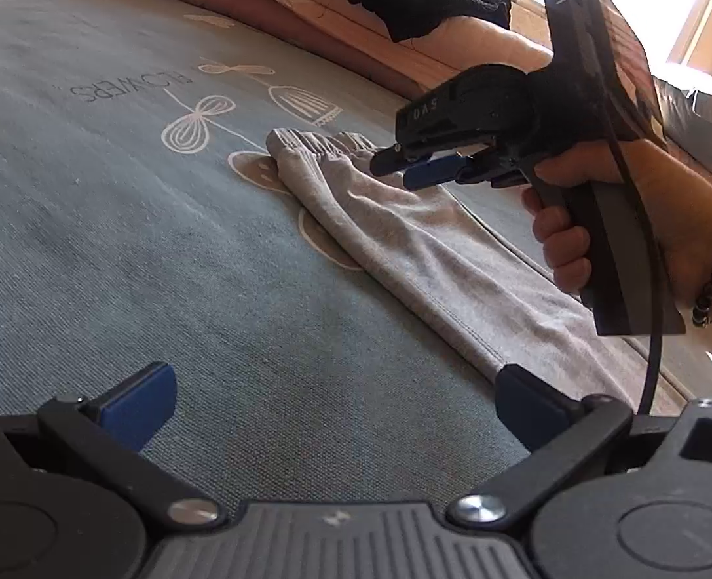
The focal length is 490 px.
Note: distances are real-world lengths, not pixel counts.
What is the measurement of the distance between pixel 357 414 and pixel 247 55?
0.563 m

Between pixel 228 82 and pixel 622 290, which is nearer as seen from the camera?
pixel 622 290

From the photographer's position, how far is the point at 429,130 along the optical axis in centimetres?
26.4

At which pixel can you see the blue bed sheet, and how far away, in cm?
(14, 204), 19.9 cm

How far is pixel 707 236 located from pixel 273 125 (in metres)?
0.357

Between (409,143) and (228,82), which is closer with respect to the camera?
(409,143)

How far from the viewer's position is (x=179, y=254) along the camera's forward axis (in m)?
0.230

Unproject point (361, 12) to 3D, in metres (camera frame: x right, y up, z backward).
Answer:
(0.013, 0.455, -0.716)

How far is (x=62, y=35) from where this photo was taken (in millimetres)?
405

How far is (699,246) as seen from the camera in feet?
0.613

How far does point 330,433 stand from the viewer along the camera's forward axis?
186 mm

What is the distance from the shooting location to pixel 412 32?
699mm

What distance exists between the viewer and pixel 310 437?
18.1 centimetres

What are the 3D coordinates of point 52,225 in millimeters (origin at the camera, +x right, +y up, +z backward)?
(-147, 29, -202)

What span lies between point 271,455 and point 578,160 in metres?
0.189

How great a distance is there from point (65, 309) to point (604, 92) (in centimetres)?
24.9

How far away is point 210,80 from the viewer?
449 mm
